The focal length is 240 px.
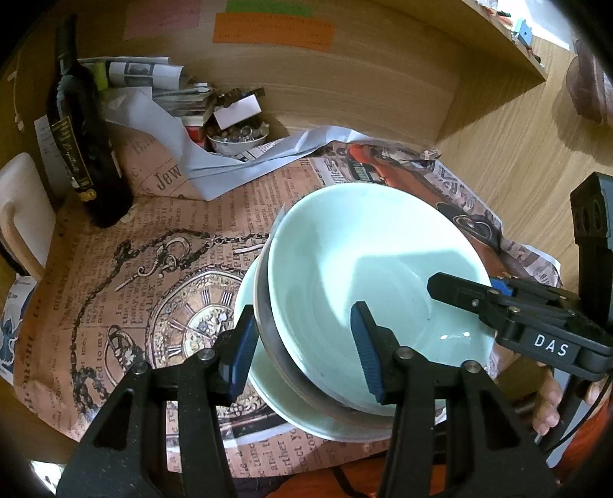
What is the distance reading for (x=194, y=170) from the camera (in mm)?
302

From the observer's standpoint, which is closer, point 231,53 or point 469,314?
point 469,314

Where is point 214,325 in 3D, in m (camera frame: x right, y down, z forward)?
(-0.076, 0.064, 0.175)

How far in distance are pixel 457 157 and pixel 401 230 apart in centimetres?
41.7

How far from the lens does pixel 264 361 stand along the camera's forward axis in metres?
0.134

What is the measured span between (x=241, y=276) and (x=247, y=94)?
0.283 metres

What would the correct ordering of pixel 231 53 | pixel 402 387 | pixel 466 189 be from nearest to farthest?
pixel 402 387, pixel 231 53, pixel 466 189

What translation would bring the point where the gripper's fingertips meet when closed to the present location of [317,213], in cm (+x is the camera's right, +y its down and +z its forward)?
(0.7, -5.6, 1.8)

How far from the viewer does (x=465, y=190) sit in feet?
1.363

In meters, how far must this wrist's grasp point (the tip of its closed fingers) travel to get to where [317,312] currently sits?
0.016

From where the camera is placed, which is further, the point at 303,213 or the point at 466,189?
the point at 466,189

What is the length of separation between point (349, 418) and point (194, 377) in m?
0.069

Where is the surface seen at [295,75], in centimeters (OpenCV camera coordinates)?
(-1.9, -31.1, 34.3)

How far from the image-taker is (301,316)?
0.426ft

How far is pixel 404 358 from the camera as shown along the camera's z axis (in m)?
0.070

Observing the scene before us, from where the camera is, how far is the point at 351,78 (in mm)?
360

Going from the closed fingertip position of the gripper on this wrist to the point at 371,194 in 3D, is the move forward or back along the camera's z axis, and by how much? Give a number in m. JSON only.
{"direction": "forward", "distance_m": 0.030}

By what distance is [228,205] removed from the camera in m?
0.282

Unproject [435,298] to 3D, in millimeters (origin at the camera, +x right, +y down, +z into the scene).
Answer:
(88, 35, 140)

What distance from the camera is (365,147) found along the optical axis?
1.580 feet

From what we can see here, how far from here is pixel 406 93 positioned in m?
0.390

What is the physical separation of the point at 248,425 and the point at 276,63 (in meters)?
0.489

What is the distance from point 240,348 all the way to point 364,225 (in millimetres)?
124

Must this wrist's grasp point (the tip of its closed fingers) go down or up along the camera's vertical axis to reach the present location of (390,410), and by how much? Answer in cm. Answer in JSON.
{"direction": "down", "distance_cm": 3.3}

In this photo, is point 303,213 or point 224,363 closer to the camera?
point 224,363

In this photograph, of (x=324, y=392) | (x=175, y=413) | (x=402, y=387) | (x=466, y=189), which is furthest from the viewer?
(x=466, y=189)

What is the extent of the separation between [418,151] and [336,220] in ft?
1.588
